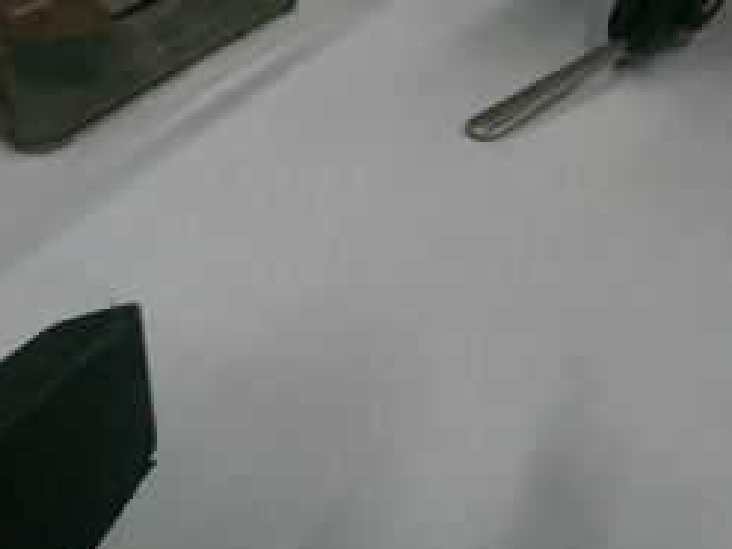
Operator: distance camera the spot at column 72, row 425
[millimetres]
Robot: approximately 69 millimetres
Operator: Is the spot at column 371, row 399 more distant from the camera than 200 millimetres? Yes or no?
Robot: no
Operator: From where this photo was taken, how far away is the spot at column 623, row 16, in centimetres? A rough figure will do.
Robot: approximately 28 centimetres
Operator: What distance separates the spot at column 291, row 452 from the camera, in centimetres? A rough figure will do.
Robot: approximately 15 centimetres
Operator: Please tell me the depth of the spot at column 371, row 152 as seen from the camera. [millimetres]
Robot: approximately 226 millimetres
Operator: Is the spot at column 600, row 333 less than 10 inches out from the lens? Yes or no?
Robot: yes
